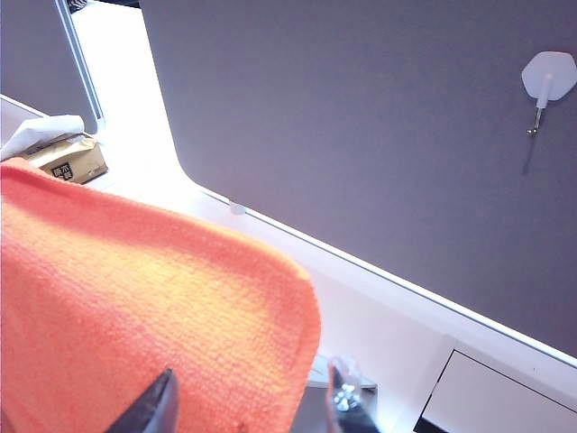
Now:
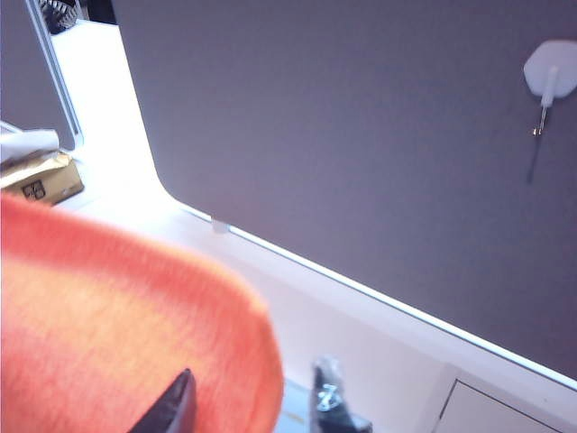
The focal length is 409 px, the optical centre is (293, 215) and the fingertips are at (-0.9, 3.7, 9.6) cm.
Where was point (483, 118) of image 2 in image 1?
[485, 117]
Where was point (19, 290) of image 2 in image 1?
[101, 262]
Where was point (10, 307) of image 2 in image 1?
[97, 274]
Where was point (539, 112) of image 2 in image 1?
[535, 113]
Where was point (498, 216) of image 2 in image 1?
[495, 204]
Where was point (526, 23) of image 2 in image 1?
[525, 34]
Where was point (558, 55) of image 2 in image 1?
[552, 64]
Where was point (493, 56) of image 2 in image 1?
[495, 62]
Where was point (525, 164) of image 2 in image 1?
[521, 159]
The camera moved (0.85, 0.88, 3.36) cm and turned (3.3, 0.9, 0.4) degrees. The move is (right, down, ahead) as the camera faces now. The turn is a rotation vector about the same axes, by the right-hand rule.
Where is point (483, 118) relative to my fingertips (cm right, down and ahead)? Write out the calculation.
Match in image 1: (485, 117)
Lens distortion: small
With the camera's turn undone = (485, 117) rotated by (-3.3, -0.9, -0.4) degrees = (474, 141)
Parallax in y = 141 - 118 = 23 px
Pixels from centre = 141 - 215 = -74 px
Depth = (focal length * move down - pixels from centre * move ahead) / parallax = (409 * 0.88 - (-74) * 3.36) / 23 = (359.92 - (-248.64)) / 23 = 608.56 / 23 = 26.5 cm
Right of the camera = (x - centre x) * depth / focal length = (483 - 293) * 26.5 / 409 = 12.3 cm
Down from the camera = (y - centre y) * depth / focal length = (118 - 215) * 26.5 / 409 = -6.3 cm
From the fingertips = (right, down, depth) - fingertips = (12.3, -6.3, 26.5) - (-0.9, 3.7, 9.6) = (13.2, -10.0, 16.9) cm
Would the fingertips close on that exact spot? no
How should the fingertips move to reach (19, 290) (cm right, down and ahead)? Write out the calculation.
Match in image 1: (101, 262)
Lens distortion: small
With the camera's turn undone = (101, 262) rotated by (-3.3, -0.9, -0.4) degrees = (92, 288)
Parallax in x = 92 - 19 = 73 px
Pixels from centre = 92 - 293 = -201 px
Depth = (focal length * move right - pixels from centre * move ahead) / parallax = (409 * 0.85 - (-201) * 3.36) / 73 = (347.65 - (-675.36)) / 73 = 1023.01 / 73 = 14.0 cm
Right of the camera = (x - centre x) * depth / focal length = (19 - 293) * 14.0 / 409 = -9.4 cm
Down from the camera = (y - centre y) * depth / focal length = (290 - 215) * 14.0 / 409 = 2.6 cm
From the fingertips = (right, down, depth) - fingertips = (-9.4, 2.6, 14.0) - (-0.9, 3.7, 9.6) = (-8.5, -1.1, 4.4) cm
Would the fingertips close on that exact spot? no
